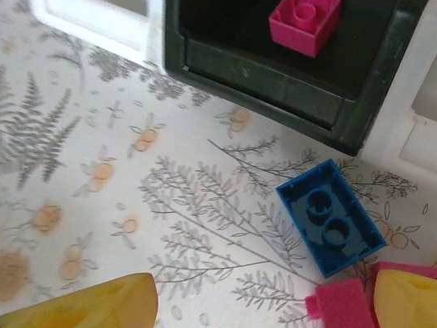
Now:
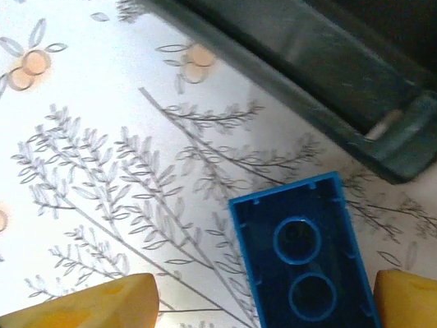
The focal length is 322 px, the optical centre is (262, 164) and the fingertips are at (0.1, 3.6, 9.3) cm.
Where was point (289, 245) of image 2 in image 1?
[315, 205]
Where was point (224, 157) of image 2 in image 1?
[260, 169]
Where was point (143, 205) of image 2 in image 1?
[215, 204]
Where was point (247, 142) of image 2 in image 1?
[272, 158]
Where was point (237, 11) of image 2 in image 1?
[256, 84]
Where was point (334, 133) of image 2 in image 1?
[317, 134]
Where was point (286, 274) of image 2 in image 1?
[316, 223]
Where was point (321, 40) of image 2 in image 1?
[296, 88]
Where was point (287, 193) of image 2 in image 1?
[307, 177]
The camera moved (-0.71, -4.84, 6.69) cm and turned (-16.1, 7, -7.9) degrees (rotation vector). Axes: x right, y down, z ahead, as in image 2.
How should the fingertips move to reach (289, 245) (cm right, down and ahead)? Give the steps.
In image 1: (315, 205)
Lens distortion: small
Without the rotation = (315, 205) rotated by (16.1, -7, 7.9) degrees = (275, 118)
Shift in y = 118 - 245 = -127 px
Pixels from centre = 118 - 164 = -46 px
Depth = (focal length * move down - pixels from centre * move ahead) / shift = (322 * (-4.84) - (-46) * 6.69) / (-127) = (-1558.48 - (-307.74)) / (-127) = -1250.74 / (-127) = 9.8 cm
Right of the camera = (x - centre x) * depth / focal length = (289 - 262) * 9.8 / 322 = 0.8 cm
Down from the camera = (y - centre y) * depth / focal length = (245 - 164) * 9.8 / 322 = 2.5 cm
Offset = (right, down, depth) - fingertips = (0.8, 2.5, 9.8) - (0.1, 3.6, 9.3) = (0.7, -1.1, 0.5) cm
Between the fingers? maybe
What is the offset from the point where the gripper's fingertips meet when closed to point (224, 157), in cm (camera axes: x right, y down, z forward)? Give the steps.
In image 1: (260, 169)
Lens distortion: small
Without the rotation = (260, 169) rotated by (16.1, -7, 7.9) degrees = (225, 73)
Shift in y = 73 - 157 = -84 px
Pixels from centre = 73 - 164 = -91 px
Depth = (focal length * move down - pixels from centre * move ahead) / shift = (322 * (-4.84) - (-91) * 6.69) / (-84) = (-1558.48 - (-608.79)) / (-84) = -949.69 / (-84) = 11.3 cm
Right of the camera = (x - centre x) * depth / focal length = (224 - 262) * 11.3 / 322 = -1.3 cm
Down from the camera = (y - centre y) * depth / focal length = (157 - 164) * 11.3 / 322 = -0.2 cm
Offset = (right, down, depth) - fingertips = (-1.3, -0.2, 11.3) - (0.1, 3.6, 9.3) = (-1.4, -3.8, 2.0) cm
Between the fingers? no
